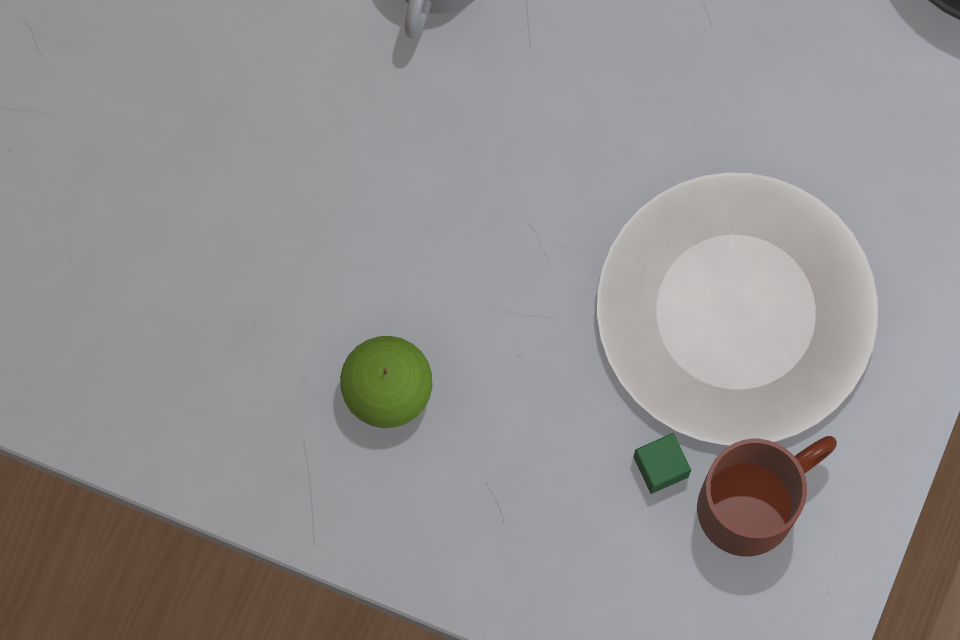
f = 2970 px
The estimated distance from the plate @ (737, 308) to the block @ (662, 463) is 0.13 m.
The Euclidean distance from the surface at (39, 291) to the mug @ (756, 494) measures 0.53 m.
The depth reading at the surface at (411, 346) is 2.06 m.
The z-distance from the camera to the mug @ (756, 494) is 2.08 m.
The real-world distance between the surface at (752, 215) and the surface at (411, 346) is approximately 0.27 m.
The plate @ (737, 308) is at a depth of 2.11 m.
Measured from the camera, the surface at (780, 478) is 2.08 m away.
